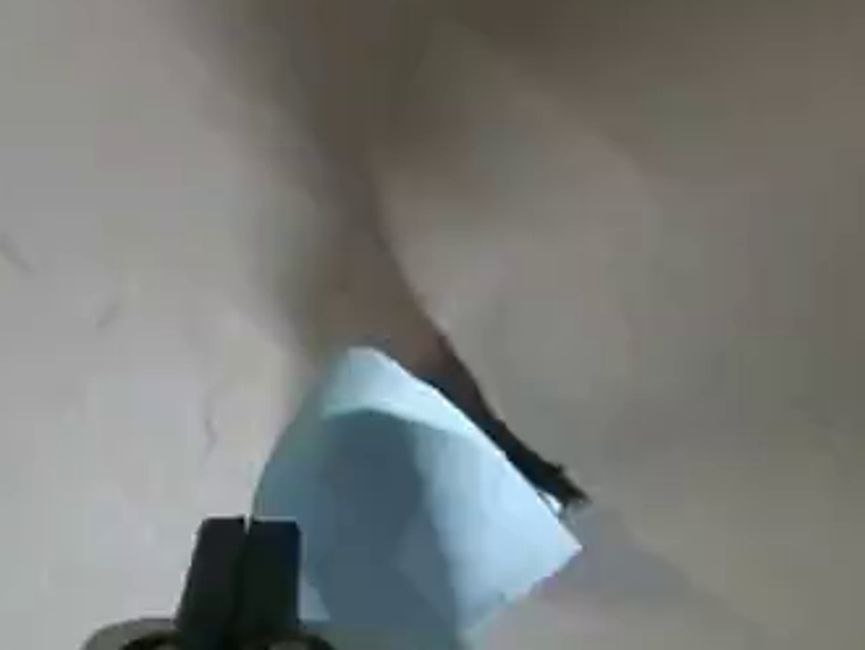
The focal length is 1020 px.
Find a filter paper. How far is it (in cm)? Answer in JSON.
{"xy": [402, 517], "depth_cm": 17.5}
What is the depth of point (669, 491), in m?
0.18
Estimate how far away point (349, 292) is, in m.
0.17
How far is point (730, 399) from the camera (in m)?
0.17
